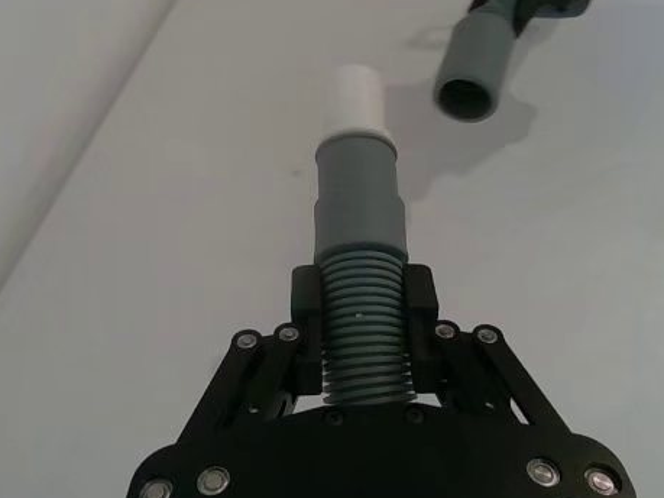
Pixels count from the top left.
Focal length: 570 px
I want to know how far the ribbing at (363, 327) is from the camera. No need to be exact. The ribbing at (363, 327) sits about 15 centimetres away.
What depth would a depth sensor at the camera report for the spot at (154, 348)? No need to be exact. 29 centimetres, roughly.
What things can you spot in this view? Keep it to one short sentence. A black gripper, a ribbed grey-green hose with a white end, another grey tube end, and a pale surface.
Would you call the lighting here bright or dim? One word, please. Dim
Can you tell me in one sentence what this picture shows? A black two-jawed gripper holds a ribbed hose with a grey cuff and white tip over a plain pale surface, with another open grey tube end nearby.
